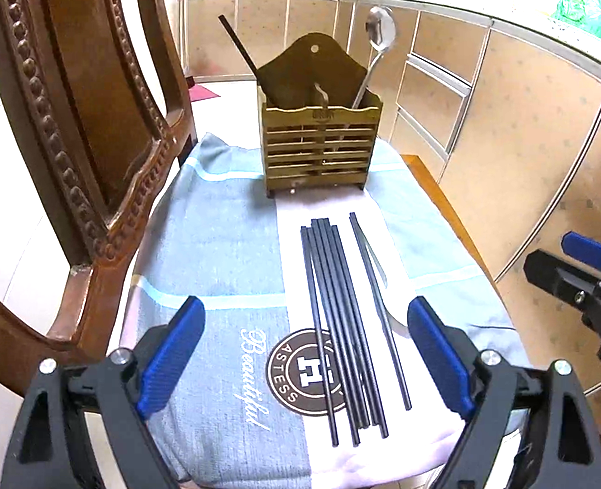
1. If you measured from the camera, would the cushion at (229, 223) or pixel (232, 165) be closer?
The cushion at (229, 223)
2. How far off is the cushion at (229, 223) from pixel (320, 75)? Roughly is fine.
22 centimetres
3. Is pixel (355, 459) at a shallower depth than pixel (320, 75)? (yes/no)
Yes
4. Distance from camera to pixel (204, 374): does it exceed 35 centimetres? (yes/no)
No
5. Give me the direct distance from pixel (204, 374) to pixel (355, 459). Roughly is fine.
14 centimetres
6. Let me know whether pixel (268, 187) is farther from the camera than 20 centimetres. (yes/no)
Yes
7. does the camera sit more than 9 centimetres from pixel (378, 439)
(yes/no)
Yes
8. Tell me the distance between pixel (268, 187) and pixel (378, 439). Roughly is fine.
31 centimetres
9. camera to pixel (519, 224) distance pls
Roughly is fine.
55 centimetres
